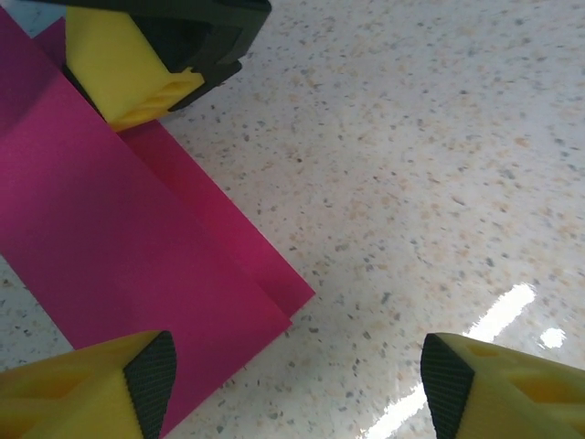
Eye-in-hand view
Left or right: which way must the jaws travel to line up with the magenta sheet at x=108, y=249?
Options: left | right
left

How far does the hand have to reach forward to get level with the magenta sheet at x=108, y=249?
Options: 3 centimeters | 1 centimeter | 2 centimeters | 4 centimeters
4 centimeters

